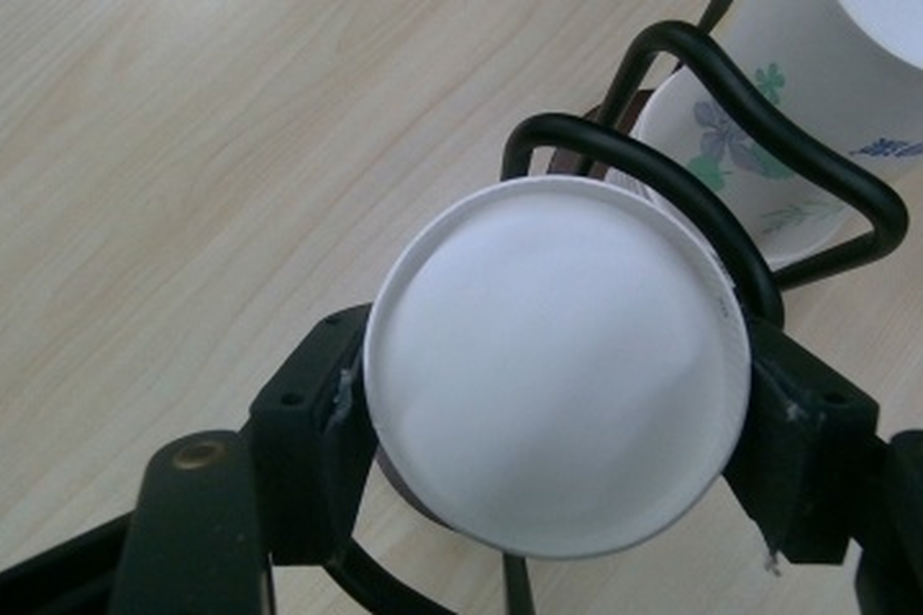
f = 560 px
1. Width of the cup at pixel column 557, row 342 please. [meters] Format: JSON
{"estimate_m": 0.054}
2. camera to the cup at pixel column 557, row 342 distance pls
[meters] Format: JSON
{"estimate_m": 0.079}
